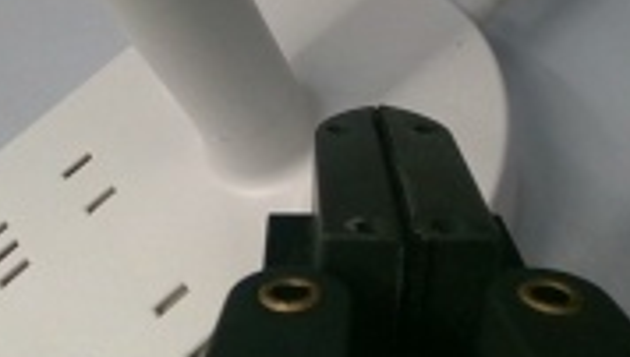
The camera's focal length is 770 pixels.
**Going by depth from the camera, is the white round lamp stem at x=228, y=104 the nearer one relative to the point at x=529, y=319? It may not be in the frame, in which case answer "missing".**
nope

